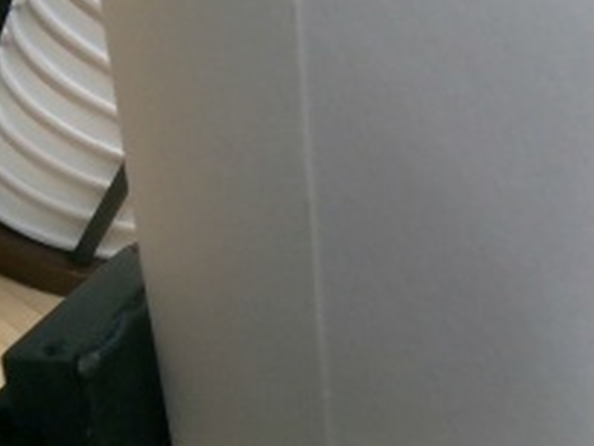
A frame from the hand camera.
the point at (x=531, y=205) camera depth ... 46 mm.
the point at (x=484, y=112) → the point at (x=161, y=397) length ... 52 mm.
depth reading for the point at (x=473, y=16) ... 43 mm.
